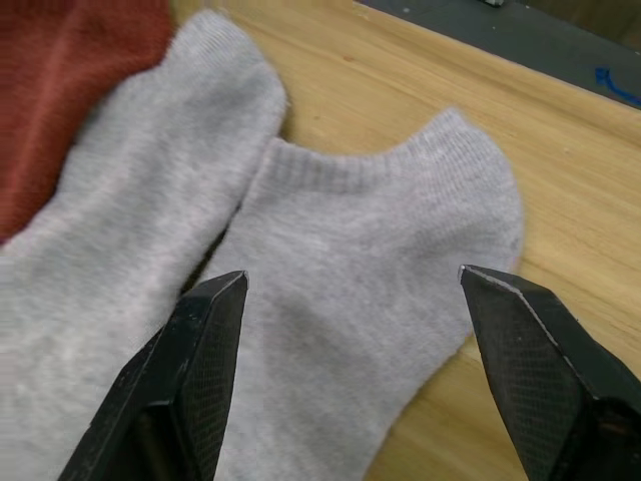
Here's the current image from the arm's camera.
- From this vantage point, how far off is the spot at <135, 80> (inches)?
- 7.5 inches
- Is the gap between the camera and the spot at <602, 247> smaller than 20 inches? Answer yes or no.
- yes
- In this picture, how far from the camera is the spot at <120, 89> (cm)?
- 18.8 centimetres
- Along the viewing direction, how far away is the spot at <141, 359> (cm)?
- 6.5 centimetres
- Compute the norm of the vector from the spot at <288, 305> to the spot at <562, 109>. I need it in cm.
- 15.4 centimetres
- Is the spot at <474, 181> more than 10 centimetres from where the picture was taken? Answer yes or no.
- yes
